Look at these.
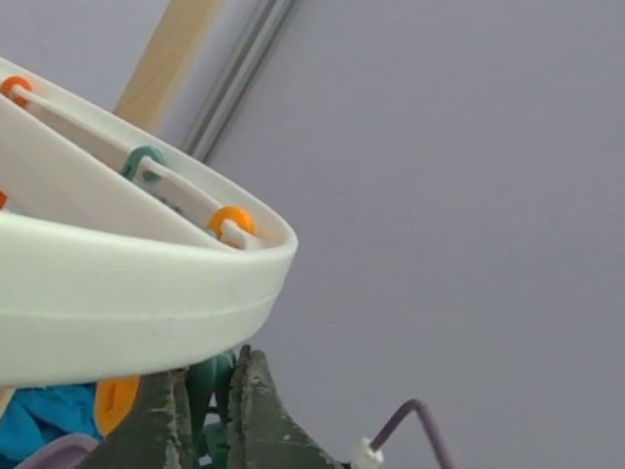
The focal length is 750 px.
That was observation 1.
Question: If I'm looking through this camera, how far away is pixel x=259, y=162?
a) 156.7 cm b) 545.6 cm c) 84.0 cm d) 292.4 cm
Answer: c) 84.0 cm

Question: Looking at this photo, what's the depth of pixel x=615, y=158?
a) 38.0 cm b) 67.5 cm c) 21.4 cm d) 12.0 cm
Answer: b) 67.5 cm

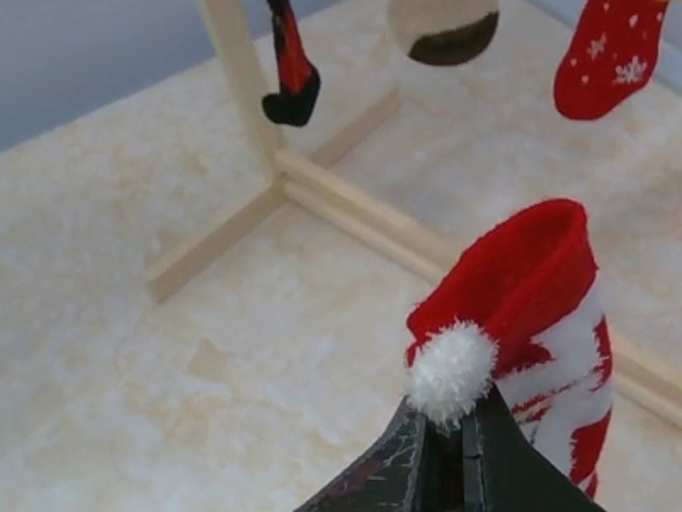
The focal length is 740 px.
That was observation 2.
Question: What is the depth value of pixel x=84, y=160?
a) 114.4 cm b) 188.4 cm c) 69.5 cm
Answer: c) 69.5 cm

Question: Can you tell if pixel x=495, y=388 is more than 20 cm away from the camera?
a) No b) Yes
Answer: a) No

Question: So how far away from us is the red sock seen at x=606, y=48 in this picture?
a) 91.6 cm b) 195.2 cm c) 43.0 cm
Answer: c) 43.0 cm

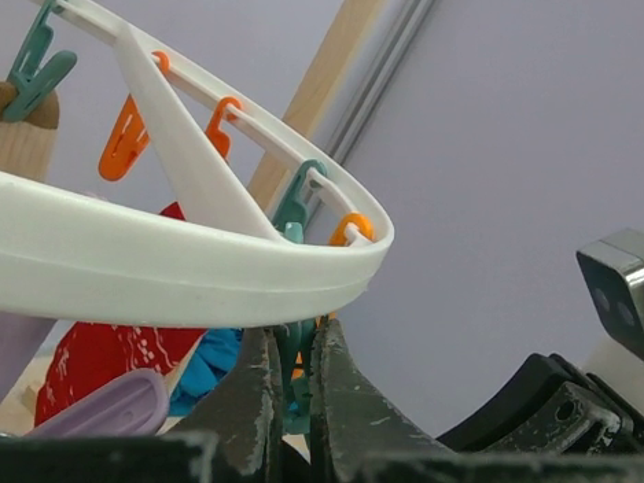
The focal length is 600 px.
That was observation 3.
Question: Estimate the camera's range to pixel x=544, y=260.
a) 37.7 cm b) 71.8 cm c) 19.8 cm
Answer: b) 71.8 cm

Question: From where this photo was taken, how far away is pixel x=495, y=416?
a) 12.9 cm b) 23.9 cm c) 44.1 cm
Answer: b) 23.9 cm

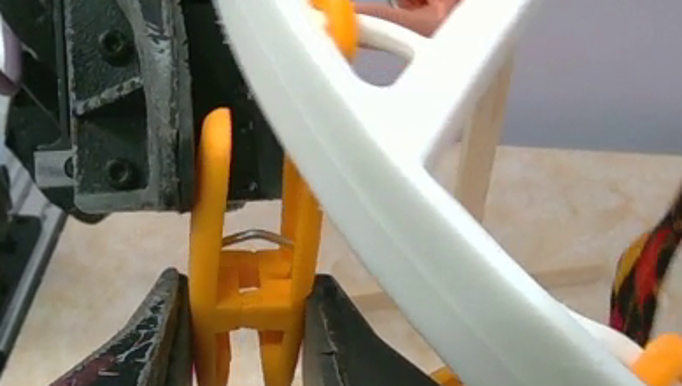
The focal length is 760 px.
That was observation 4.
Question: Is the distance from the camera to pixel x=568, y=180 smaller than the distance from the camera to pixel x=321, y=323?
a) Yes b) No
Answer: b) No

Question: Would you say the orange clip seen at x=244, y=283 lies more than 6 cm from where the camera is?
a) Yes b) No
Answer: a) Yes

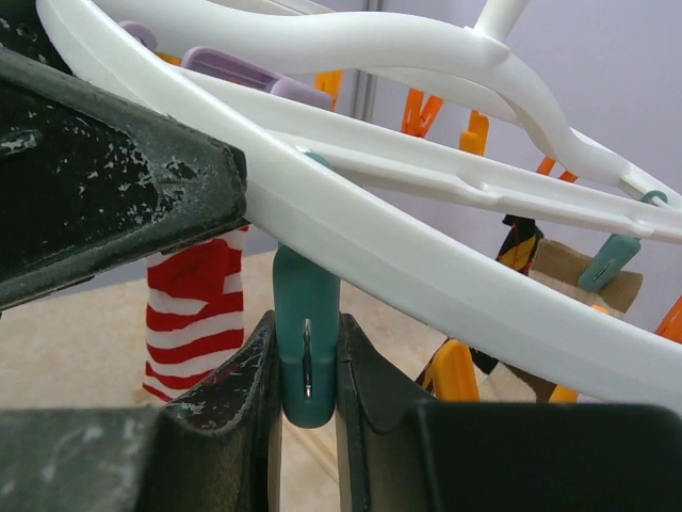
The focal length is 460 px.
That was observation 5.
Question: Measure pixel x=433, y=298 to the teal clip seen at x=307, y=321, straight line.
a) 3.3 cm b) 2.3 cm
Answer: a) 3.3 cm

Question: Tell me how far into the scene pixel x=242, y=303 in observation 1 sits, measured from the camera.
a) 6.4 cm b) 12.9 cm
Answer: b) 12.9 cm

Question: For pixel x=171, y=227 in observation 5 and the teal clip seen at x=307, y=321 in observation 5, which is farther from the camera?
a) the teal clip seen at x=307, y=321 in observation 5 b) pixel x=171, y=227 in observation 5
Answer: a) the teal clip seen at x=307, y=321 in observation 5

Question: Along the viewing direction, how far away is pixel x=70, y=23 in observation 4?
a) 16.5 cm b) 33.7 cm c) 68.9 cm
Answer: a) 16.5 cm

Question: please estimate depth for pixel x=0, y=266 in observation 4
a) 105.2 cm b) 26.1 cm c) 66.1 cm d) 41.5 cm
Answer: c) 66.1 cm

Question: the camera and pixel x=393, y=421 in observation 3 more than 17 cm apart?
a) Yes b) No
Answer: b) No

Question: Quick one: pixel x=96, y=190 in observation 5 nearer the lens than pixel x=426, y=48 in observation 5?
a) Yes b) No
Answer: a) Yes

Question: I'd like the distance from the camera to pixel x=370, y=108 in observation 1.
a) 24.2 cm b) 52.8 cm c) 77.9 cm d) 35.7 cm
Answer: c) 77.9 cm

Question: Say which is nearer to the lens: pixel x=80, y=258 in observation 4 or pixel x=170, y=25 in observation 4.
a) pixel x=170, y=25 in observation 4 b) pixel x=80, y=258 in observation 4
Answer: a) pixel x=170, y=25 in observation 4

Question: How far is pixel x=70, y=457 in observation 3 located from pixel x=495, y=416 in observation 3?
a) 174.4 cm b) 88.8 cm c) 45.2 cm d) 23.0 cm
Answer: d) 23.0 cm

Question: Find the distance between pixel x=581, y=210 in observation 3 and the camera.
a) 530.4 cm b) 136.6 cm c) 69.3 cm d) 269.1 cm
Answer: c) 69.3 cm

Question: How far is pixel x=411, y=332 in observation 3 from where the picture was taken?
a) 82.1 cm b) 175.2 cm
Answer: a) 82.1 cm

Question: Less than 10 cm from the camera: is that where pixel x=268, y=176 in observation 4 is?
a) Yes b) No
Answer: b) No

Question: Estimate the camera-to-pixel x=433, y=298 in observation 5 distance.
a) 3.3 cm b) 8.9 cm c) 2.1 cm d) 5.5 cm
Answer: b) 8.9 cm

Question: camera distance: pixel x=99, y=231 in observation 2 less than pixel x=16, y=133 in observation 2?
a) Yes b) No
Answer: a) Yes

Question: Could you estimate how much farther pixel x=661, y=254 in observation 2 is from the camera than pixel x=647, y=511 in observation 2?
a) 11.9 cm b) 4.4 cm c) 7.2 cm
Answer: a) 11.9 cm

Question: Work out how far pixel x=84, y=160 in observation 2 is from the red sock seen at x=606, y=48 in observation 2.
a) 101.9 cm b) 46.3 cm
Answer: b) 46.3 cm

